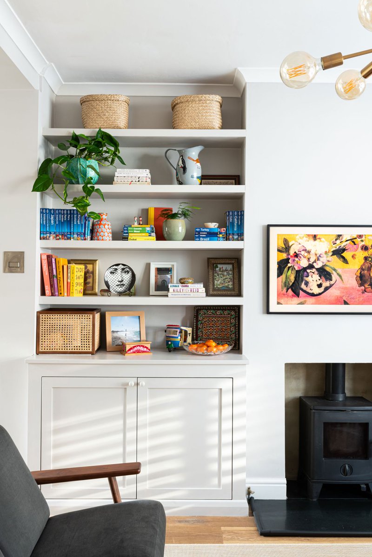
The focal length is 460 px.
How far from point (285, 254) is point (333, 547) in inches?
65.2

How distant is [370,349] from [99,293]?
1799 millimetres

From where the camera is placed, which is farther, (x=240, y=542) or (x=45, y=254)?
(x=45, y=254)

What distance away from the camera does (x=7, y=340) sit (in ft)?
9.30

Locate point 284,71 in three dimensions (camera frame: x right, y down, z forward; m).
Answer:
(0.28, -0.60, 1.33)

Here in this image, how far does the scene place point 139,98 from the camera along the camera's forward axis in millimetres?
3158

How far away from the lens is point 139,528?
5.70 ft

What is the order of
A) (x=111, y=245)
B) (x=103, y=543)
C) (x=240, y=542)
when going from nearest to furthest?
(x=103, y=543) → (x=240, y=542) → (x=111, y=245)

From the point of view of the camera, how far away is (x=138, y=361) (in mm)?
2727

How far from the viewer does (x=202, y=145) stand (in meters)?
3.13

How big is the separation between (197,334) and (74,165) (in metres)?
1.34

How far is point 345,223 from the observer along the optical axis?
2967 mm

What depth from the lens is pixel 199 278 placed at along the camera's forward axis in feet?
10.5

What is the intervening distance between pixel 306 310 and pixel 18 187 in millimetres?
1954

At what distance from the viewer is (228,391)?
2748 millimetres

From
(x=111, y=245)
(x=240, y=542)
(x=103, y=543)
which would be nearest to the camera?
(x=103, y=543)

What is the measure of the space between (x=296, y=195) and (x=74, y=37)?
1.59m

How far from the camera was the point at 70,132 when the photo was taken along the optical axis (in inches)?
113

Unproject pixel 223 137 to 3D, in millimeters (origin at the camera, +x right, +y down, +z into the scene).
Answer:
(237, -896, 2922)

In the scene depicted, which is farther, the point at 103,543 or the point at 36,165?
the point at 36,165

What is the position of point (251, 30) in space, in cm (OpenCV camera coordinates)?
(34, -130, 241)

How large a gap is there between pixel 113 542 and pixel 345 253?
2124mm
